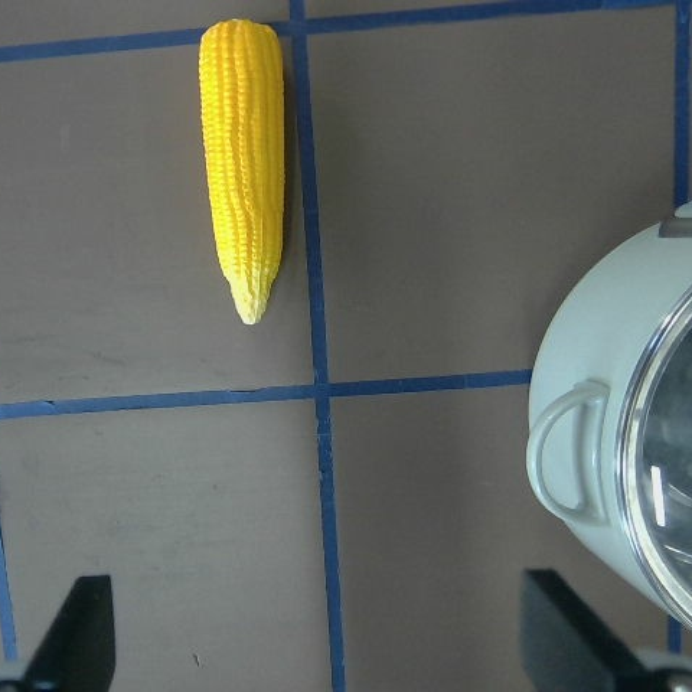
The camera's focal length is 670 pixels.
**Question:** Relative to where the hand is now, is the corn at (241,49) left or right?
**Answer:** Left.

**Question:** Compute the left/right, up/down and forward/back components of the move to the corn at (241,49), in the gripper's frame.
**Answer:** Left by 2.3 centimeters / up by 20.7 centimeters / forward by 25.2 centimeters.

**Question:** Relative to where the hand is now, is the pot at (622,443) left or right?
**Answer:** Right.

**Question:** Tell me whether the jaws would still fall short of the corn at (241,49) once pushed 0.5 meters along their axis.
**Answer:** No.

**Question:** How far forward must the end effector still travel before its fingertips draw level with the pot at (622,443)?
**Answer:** Roughly 15.6 centimeters.

